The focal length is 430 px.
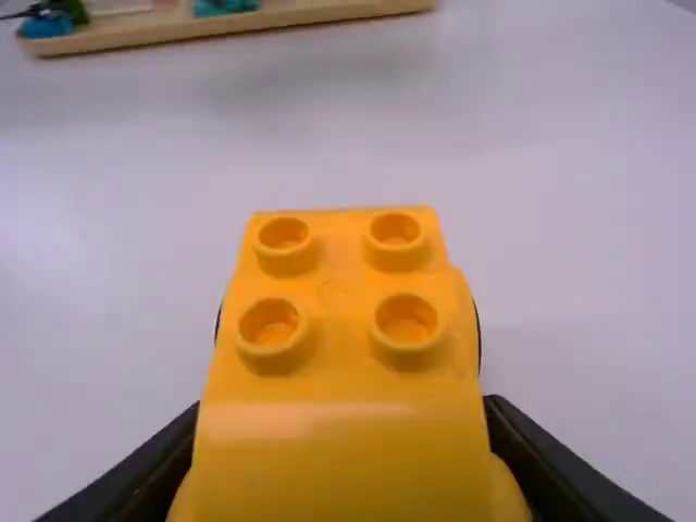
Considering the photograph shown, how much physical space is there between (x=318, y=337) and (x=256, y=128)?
22.0cm

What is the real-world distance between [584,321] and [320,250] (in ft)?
0.371

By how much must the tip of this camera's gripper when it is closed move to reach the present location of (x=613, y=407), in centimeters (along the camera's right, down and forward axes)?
(7.7, 0.7, 2.9)

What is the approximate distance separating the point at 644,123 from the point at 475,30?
0.573 ft

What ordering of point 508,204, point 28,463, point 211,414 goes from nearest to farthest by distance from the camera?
point 211,414 → point 28,463 → point 508,204

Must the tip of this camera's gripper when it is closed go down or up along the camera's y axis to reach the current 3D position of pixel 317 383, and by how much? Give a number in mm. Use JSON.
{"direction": "up", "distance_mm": 19}

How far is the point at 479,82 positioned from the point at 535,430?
262mm

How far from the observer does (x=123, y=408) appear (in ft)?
0.436

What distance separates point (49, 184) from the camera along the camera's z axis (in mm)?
227

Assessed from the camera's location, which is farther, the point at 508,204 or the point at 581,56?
the point at 581,56

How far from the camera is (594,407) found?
124 mm

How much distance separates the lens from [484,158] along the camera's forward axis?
8.60 inches

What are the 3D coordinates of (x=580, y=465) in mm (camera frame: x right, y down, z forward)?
(34, 30, 63)

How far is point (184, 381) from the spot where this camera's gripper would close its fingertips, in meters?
0.070

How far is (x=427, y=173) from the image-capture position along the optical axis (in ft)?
0.695

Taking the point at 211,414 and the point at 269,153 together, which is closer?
the point at 211,414

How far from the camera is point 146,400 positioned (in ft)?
0.442

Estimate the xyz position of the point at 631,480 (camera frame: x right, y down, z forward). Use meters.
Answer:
(0.074, 0.056, 0.110)

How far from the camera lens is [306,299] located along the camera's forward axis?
67 millimetres

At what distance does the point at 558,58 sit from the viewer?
30.3cm

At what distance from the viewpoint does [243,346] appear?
5.7cm

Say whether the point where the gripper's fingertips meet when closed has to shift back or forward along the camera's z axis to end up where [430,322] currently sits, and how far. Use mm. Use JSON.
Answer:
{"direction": "back", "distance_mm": 33}

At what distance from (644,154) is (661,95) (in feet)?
0.251

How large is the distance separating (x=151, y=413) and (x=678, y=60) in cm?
37.7

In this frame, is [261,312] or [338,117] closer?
[261,312]

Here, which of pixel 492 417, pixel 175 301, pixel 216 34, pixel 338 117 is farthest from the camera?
pixel 216 34

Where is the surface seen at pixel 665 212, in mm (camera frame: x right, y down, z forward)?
(136, -23, 182)
